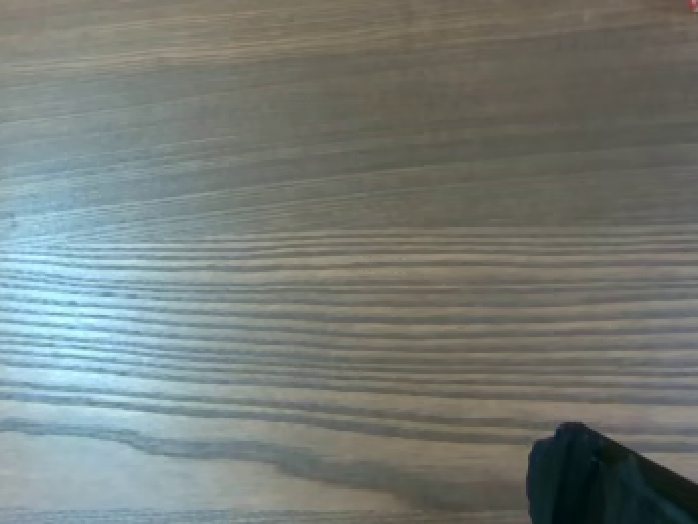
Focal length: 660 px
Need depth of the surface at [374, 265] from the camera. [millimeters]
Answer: 383
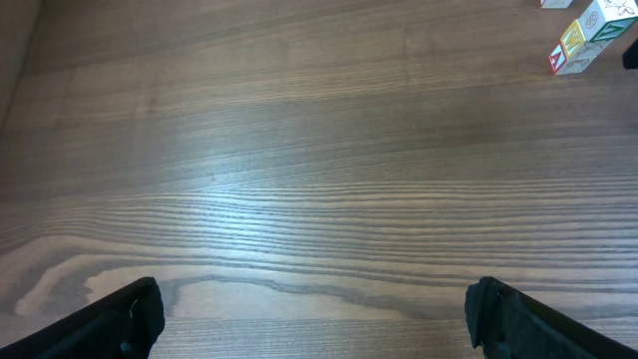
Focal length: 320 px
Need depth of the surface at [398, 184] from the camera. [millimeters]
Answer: 378
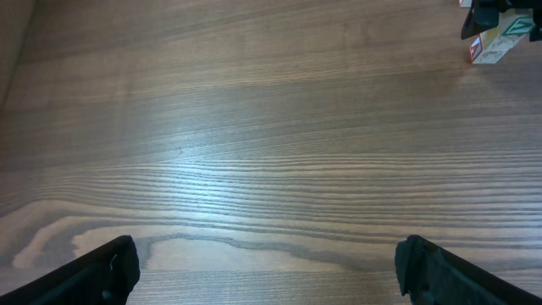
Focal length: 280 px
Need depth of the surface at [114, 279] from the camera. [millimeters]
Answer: 83
